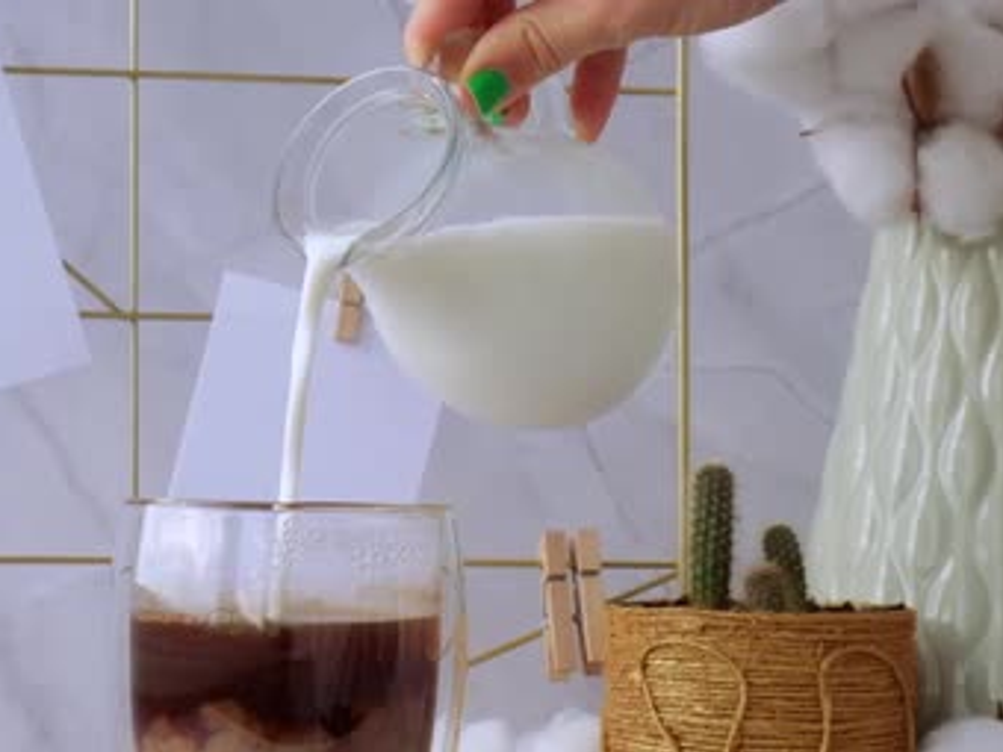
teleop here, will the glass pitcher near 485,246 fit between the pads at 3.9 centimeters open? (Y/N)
N
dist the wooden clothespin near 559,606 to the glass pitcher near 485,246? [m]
0.166 meters
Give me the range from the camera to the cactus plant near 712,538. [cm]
90.3 centimeters
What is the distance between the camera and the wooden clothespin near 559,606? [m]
0.972 meters
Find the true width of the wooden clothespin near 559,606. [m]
0.008 meters
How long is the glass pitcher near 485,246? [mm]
115 millimeters
